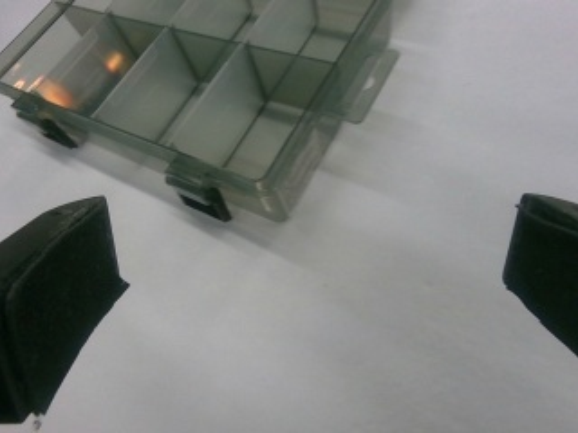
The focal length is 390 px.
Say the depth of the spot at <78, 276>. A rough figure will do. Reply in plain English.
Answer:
Roughly 3 inches.
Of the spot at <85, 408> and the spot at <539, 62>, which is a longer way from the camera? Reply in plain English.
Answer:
Farther: the spot at <539, 62>
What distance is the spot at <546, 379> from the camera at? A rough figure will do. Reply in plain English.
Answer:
The depth is 5 inches.
